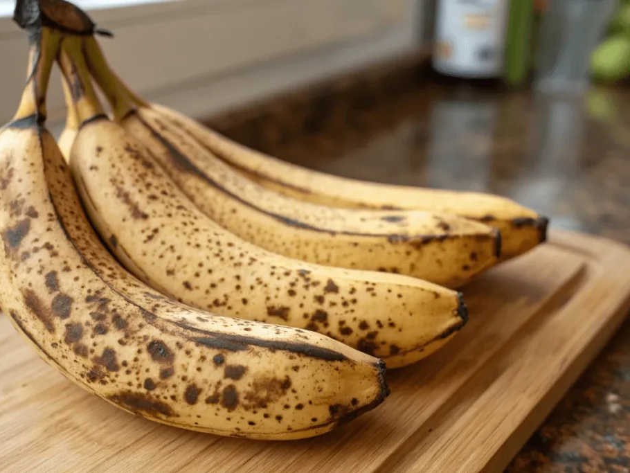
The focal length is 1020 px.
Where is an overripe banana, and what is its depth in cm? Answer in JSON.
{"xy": [365, 192], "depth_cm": 39.8}
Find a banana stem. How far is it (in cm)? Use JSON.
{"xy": [39, 75], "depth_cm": 35.2}
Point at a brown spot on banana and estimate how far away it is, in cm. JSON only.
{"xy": [142, 404], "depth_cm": 30.6}
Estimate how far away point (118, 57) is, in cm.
50.4
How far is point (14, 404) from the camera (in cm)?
34.0
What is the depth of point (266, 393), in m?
0.296
